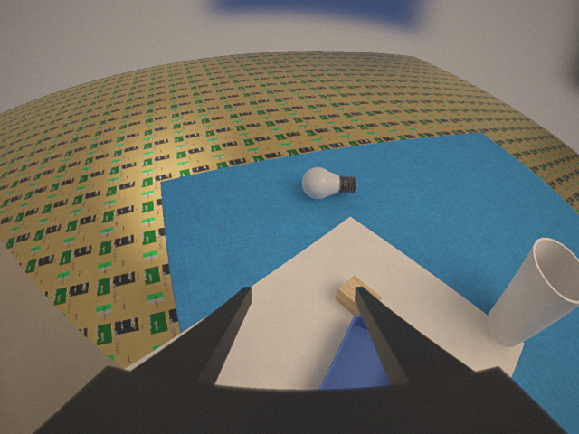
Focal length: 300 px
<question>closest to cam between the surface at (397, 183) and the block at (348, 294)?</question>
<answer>block at (348, 294)</answer>
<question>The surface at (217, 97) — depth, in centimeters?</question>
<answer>259.5</answer>
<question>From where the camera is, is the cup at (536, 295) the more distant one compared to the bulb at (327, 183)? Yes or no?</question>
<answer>No</answer>
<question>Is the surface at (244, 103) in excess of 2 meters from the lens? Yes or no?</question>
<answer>Yes</answer>
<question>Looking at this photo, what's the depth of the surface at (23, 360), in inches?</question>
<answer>13.6</answer>
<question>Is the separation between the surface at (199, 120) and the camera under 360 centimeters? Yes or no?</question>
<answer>Yes</answer>
